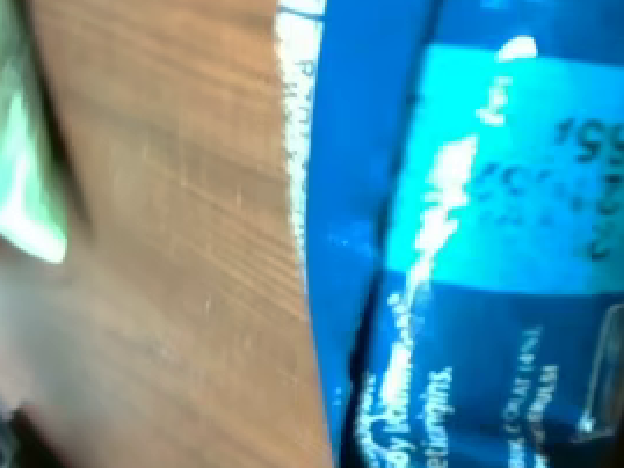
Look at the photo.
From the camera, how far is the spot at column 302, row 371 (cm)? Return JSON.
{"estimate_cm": 18.5}
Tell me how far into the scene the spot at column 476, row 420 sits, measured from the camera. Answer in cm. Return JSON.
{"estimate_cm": 5.9}
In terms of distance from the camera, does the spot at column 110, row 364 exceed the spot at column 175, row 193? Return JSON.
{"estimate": true}
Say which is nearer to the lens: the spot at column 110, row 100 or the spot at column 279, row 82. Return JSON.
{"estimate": "spot at column 279, row 82"}
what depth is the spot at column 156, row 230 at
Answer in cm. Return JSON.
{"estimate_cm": 22.7}
